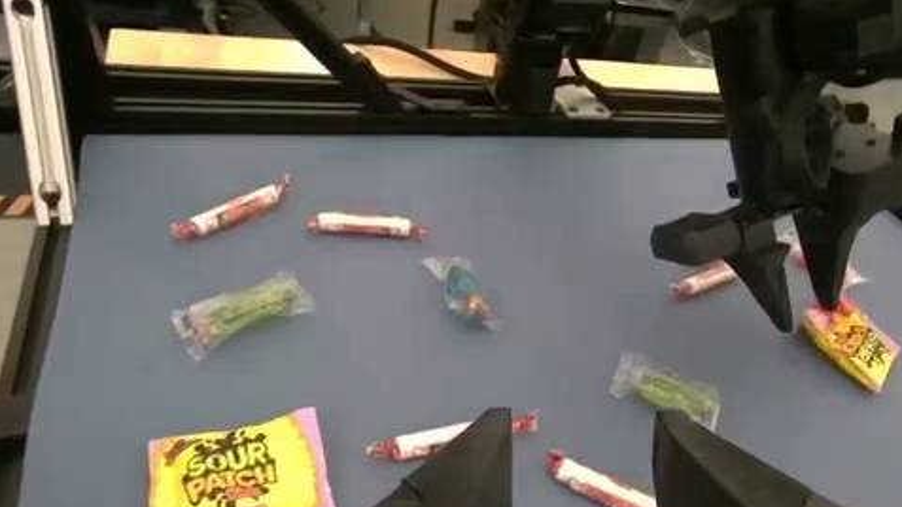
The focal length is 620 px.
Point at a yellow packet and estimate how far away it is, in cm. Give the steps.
Location: (857, 345)
Edges: (815, 306), (887, 374)
Size in pixels = sqrt((887 - 815)^2 + (374 - 306)^2) = 99 px
Physical size ≈ 6.8 cm
Distance = focal length * physical size / size in pixels = 620 * 6.8 / 99 = 42.6 cm
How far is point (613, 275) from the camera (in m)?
0.458
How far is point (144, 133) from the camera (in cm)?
45.7
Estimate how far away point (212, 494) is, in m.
0.265
